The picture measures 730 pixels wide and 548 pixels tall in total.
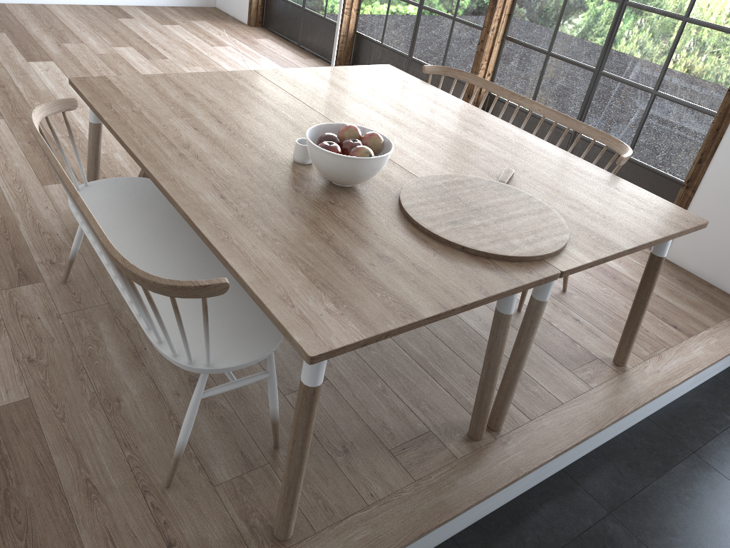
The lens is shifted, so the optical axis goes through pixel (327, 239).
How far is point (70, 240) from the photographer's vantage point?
306 cm

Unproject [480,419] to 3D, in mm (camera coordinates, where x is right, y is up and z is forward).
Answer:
(547, -643, 2266)

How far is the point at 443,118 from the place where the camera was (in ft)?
10.1

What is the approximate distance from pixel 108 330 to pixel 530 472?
170 centimetres

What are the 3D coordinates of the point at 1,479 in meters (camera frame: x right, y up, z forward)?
(-0.99, -0.72, 1.91)

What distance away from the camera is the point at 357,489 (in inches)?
81.1

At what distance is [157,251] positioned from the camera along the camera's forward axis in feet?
7.42

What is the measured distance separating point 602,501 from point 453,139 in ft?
5.18

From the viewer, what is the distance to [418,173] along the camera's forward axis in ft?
8.09

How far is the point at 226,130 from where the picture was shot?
8.37ft

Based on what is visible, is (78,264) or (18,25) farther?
(18,25)

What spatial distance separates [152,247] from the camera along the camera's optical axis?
2.27 meters

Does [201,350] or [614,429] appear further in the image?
[614,429]

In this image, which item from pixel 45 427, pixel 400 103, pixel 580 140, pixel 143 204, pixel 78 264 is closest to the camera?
pixel 45 427

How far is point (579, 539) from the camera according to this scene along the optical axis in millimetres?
2181

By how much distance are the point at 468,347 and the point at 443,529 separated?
911 mm

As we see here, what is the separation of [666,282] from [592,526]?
1.80 metres

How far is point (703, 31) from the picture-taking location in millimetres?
3530

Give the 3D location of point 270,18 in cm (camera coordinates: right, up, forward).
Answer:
(-68, 255, 727)

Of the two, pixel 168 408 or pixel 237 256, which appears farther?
pixel 168 408

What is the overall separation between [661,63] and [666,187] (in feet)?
2.43

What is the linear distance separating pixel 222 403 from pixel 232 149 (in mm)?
947

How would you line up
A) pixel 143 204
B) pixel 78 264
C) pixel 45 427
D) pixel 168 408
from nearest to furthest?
pixel 45 427 < pixel 168 408 < pixel 143 204 < pixel 78 264
